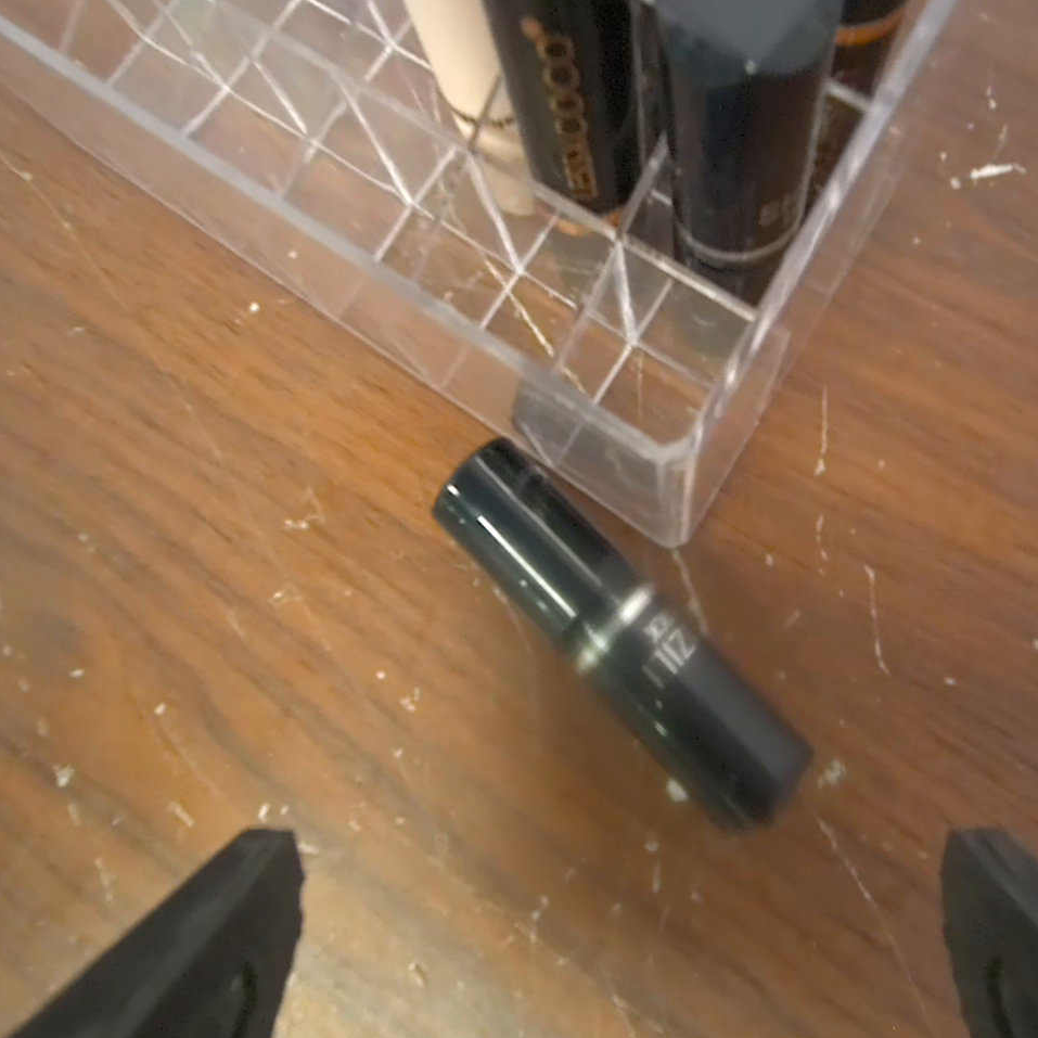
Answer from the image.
A gripper closing on the matte black cap seen at x=679, y=696 needs an opening of about 1.9 centimetres.
The longest side of the matte black cap seen at x=679, y=696 is approximately 7.9 centimetres.
